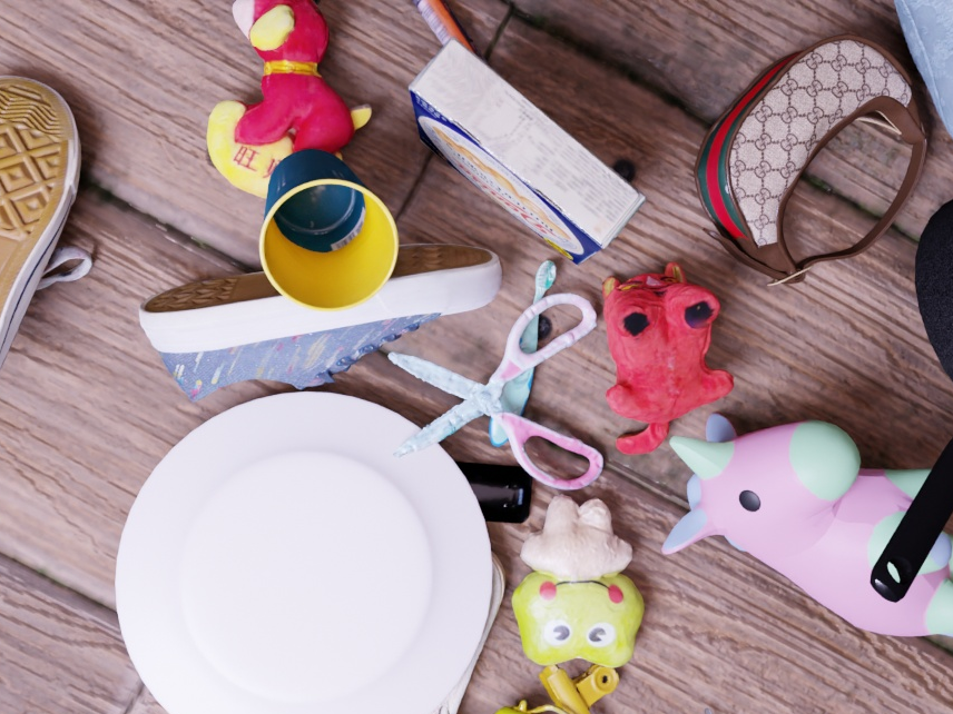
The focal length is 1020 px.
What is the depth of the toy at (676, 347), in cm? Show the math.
Edge pixels: (648, 273), (648, 453)
Actual size across the line of sight ≈ 12.4 cm
Size in the image = 453 - 273 = 180 px
Distance = focal length × actual size / size in the image = 1020 × 12.4 / 180 = 70.3 cm
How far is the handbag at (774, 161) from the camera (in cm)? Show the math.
Edge pixels: (725, 249), (905, 70)
Actual size across the line of sight ≈ 17.4 cm
Size in the image = √((905 - 725)² + (249 - 70)²) = 254 px
Distance = focal length × actual size / size in the image = 1020 × 17.4 / 254 = 69.9 cm
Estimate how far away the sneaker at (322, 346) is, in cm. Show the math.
Edge pixels: (148, 341), (500, 282)
Actual size across the line of sight ≈ 23.6 cm
Size in the image = √((500 - 148)² + (341 - 282)²) = 357 px
Distance = focal length × actual size / size in the image = 1020 × 23.6 / 357 = 67.4 cm
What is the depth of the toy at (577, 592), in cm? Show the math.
Edge pixels: (562, 494), (562, 663)
Actual size across the line of sight ≈ 11.7 cm
Size in the image = 663 - 494 = 169 px
Distance = focal length × actual size / size in the image = 1020 × 11.7 / 169 = 70.6 cm
